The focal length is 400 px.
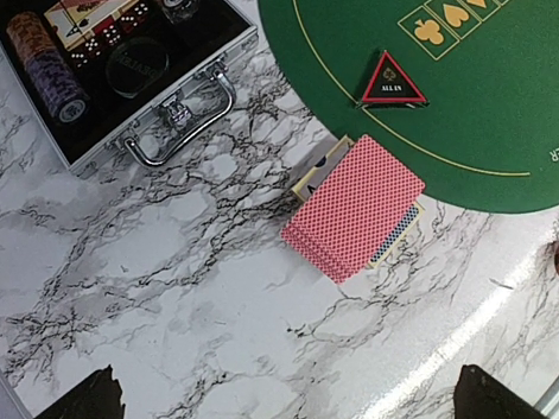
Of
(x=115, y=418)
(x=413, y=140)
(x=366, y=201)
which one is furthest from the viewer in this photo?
(x=413, y=140)

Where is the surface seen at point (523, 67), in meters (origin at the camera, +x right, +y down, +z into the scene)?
(0.265, -0.151, 0.359)

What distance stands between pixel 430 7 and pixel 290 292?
32.3 centimetres

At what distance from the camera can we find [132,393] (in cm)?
30.2

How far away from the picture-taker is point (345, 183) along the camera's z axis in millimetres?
298

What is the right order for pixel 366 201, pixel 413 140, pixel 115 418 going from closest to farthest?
pixel 115 418, pixel 366 201, pixel 413 140

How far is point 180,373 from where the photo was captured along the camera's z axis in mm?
306

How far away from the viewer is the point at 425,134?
34.2cm

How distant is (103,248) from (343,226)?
20.2cm

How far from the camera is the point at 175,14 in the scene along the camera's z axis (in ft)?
1.116

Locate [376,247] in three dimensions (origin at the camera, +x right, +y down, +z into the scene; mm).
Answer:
(72, 28, 290)

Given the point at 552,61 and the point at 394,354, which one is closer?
the point at 394,354

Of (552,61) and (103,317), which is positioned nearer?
(103,317)

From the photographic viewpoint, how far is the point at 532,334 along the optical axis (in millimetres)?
313

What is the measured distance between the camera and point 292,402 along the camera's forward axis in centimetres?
30.3

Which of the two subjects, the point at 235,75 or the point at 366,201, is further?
the point at 235,75

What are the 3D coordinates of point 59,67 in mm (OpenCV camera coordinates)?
(-200, -127, 310)

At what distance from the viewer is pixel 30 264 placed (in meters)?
0.319

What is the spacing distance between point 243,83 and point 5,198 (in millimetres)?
259

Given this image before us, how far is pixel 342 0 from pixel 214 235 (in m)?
0.265

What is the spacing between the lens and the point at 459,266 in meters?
0.324

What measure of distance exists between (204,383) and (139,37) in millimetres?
317

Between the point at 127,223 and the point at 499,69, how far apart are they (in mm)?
393
